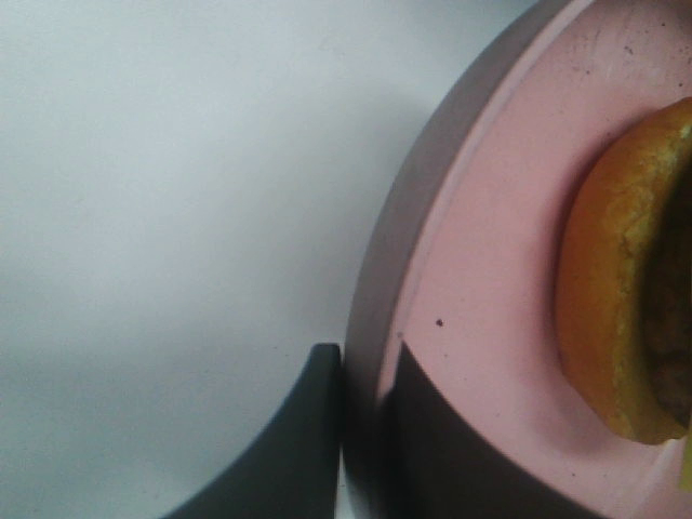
[INFO] range to the surface at 667,184: 13.2 cm.
[INFO] the surface at 305,298 z-depth: 23.5 cm.
[INFO] the surface at 687,350 / the surface at 355,78 distance: 15.7 cm.
[INFO] the surface at 71,301 depth from viewpoint: 17.9 cm.
[INFO] measured depth of the surface at 687,350: 12.9 cm.
[INFO] depth reading for the surface at 52,290: 17.6 cm.
[INFO] the surface at 667,184 / the surface at 380,68 distance: 13.6 cm.
